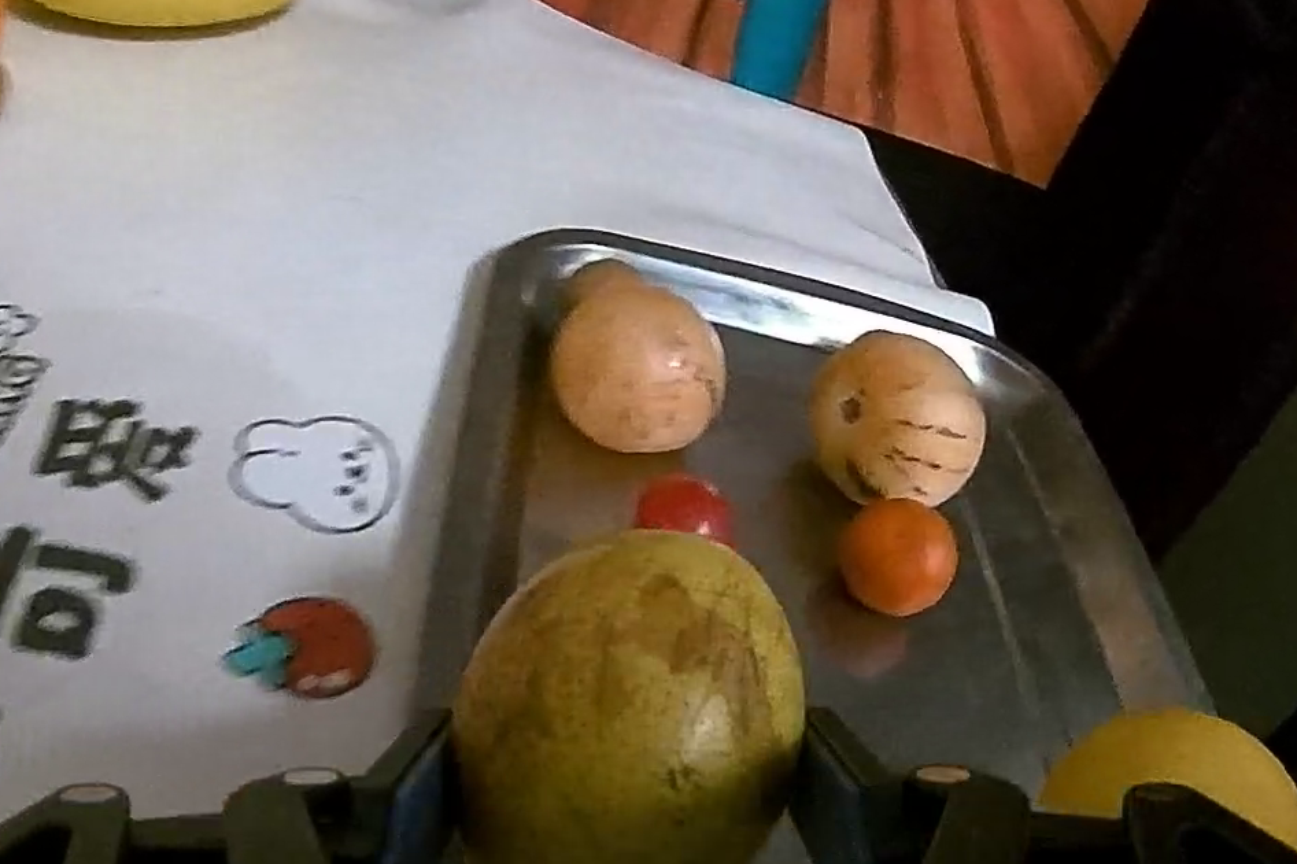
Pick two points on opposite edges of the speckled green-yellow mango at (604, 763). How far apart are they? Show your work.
Real span ≈ 4.3 cm
Edges: (453, 745), (784, 786)
Apparent span = √((784 - 453)² + (786 - 745)²) = 334 px
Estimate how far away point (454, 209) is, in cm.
34.9
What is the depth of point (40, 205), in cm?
27.7
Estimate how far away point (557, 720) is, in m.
0.12
